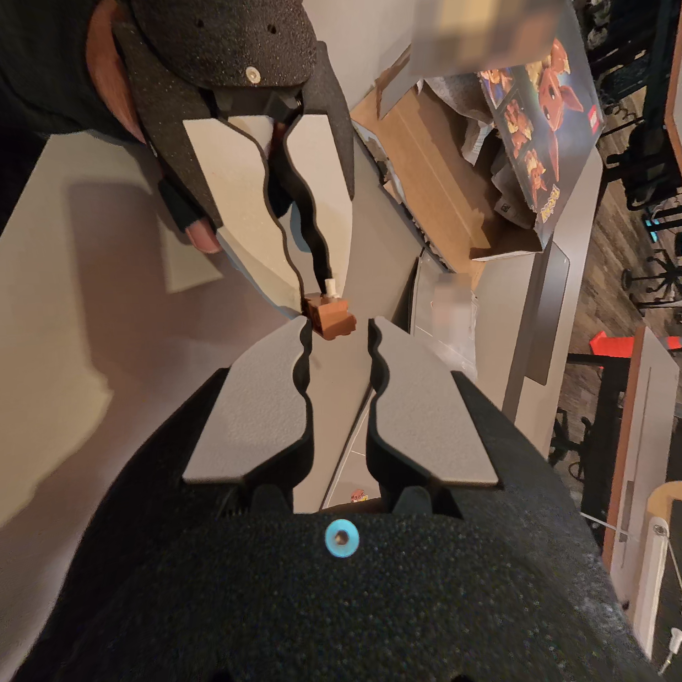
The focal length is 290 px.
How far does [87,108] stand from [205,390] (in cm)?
19.8

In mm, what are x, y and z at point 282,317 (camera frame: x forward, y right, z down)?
(259, -53, -22)

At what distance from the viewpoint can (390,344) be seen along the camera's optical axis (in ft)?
0.350

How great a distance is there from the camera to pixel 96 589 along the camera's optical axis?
1.82 inches

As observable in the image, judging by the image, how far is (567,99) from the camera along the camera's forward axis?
370mm

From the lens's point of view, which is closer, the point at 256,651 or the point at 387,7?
the point at 256,651

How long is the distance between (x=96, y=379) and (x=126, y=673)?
0.683ft

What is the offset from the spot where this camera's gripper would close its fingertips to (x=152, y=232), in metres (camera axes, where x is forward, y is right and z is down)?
(0.062, -0.135, -0.069)

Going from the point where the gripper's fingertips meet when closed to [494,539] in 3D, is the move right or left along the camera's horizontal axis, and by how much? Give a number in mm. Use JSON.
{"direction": "right", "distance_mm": 27}

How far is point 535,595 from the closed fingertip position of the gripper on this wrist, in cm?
11.5

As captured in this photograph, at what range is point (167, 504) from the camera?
0.057m

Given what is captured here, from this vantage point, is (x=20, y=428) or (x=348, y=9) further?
(x=348, y=9)

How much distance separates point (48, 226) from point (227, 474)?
0.714ft

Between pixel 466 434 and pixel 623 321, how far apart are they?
14.599 ft

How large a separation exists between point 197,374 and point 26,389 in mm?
94

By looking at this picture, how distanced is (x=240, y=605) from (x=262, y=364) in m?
0.062

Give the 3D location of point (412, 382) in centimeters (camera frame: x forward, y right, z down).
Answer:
(9.0, 2.2, 1.3)

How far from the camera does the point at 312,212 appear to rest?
0.140m

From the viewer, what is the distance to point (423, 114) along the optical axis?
337mm

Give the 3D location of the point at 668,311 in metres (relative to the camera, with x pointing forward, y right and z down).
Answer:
(4.215, 4.827, -0.432)

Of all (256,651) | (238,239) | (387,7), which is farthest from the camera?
(387,7)

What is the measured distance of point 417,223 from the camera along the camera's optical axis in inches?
12.61

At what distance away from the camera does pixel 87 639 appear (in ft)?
0.127

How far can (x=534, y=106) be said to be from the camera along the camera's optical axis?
12.79 inches

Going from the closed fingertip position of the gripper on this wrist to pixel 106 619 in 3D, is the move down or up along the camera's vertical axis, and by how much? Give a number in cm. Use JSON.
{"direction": "down", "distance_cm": 4.9}

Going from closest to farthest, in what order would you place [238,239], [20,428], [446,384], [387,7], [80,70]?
[446,384] < [238,239] < [80,70] < [20,428] < [387,7]

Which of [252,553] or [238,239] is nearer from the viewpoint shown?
[252,553]
